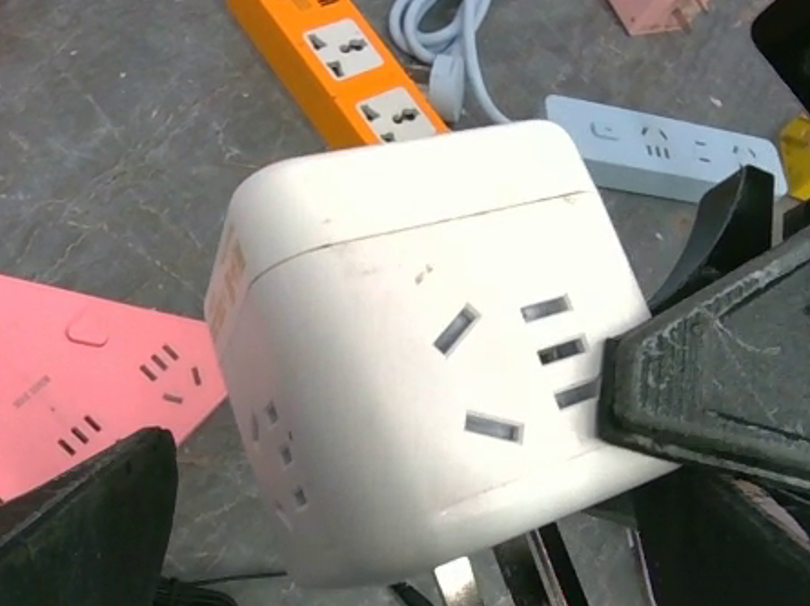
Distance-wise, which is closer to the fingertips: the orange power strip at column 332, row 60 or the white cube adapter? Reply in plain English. The white cube adapter is nearest.
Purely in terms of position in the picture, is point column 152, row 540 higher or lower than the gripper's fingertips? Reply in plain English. Point column 152, row 540 is lower in the picture.
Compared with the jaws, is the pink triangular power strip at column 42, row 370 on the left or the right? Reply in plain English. Left.
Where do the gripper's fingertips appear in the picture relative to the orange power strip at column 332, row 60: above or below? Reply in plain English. In the picture, the gripper's fingertips are below the orange power strip at column 332, row 60.
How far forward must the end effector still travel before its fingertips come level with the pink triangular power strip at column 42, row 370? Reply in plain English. 10.1 cm ahead.
